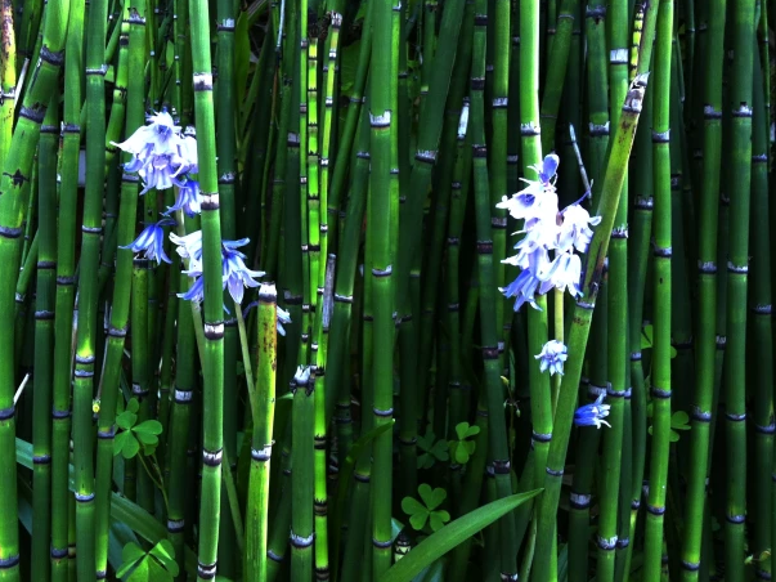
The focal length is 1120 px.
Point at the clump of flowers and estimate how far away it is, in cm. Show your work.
Location: (176, 173)
Endpoints: (143, 126), (279, 319)
Apparent size = √((279 − 143)² + (319 − 126)²) = 236 px
Real size ≈ 11.1 cm
Distance = focal length × real size / apparent size = 1120 × 11.1 / 236 = 52.7 cm
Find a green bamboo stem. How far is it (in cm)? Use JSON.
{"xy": [659, 269], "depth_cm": 58.8}
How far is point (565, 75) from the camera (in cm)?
62.2
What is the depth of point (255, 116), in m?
0.678
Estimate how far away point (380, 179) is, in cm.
53.7
